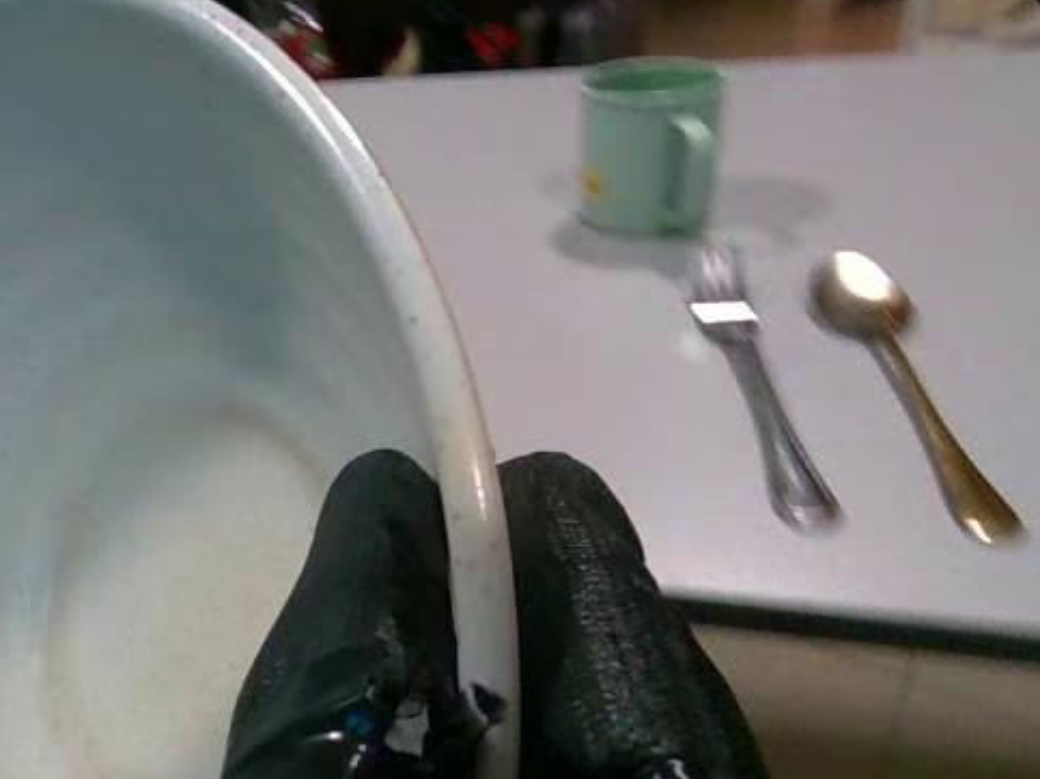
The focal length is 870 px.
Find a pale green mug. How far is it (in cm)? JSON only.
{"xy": [644, 140], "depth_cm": 49.4}
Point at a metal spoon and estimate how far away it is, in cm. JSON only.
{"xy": [911, 384], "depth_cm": 36.6}
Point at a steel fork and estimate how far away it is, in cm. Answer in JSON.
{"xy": [759, 384], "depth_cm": 38.2}
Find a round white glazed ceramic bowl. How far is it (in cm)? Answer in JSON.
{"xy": [29, 480], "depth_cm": 15.0}
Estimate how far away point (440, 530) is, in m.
0.07
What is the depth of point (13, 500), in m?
0.15
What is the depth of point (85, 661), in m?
0.14
